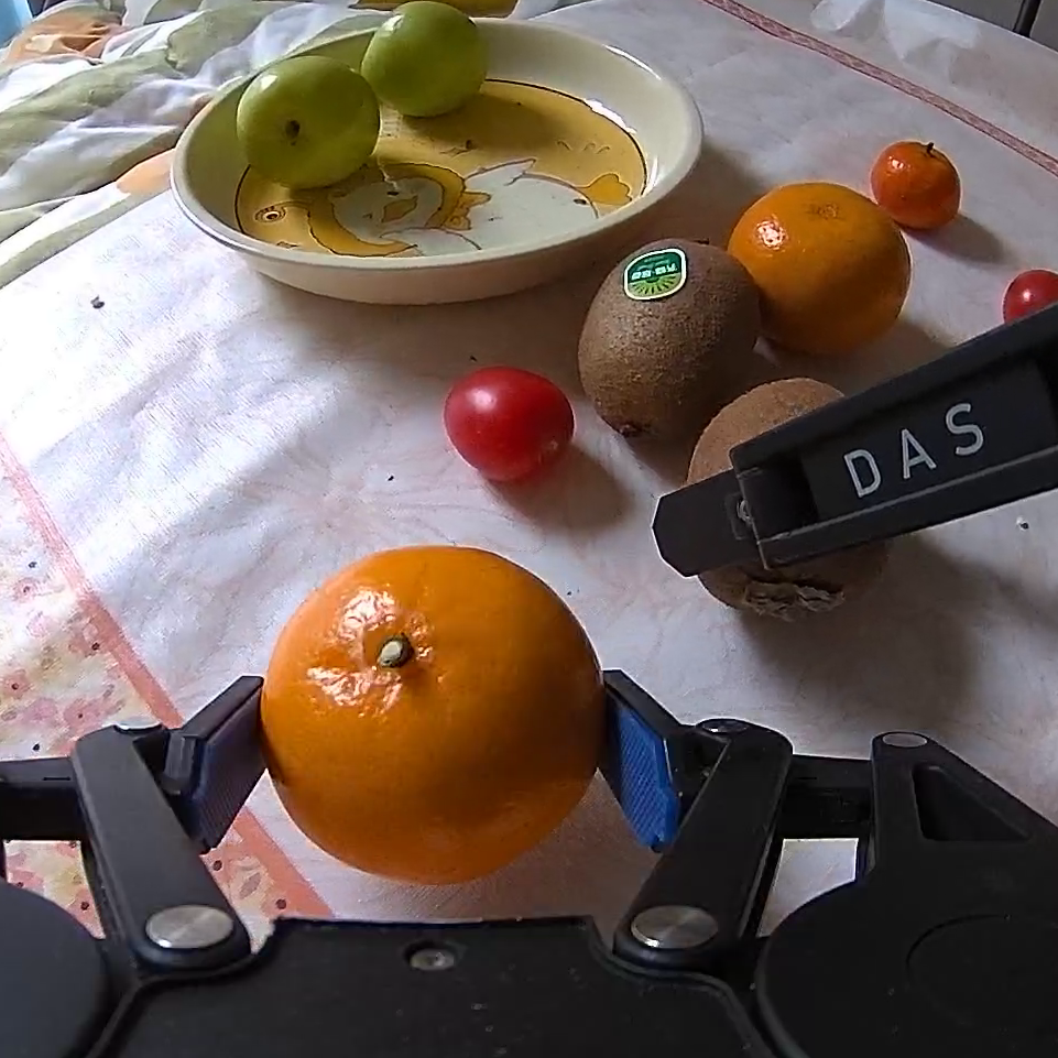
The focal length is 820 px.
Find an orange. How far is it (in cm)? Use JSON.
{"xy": [432, 711], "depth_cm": 11.7}
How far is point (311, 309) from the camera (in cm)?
27.3
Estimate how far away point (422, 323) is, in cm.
26.3
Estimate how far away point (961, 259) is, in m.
0.27
